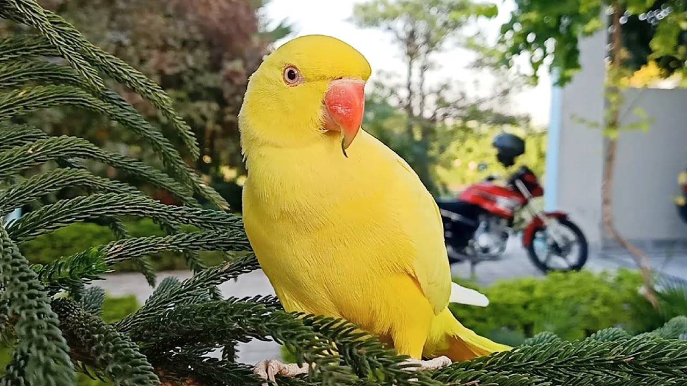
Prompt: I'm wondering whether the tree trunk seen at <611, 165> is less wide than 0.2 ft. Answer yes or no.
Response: No

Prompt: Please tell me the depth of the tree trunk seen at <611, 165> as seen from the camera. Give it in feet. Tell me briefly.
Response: Depth: 15.8 ft.

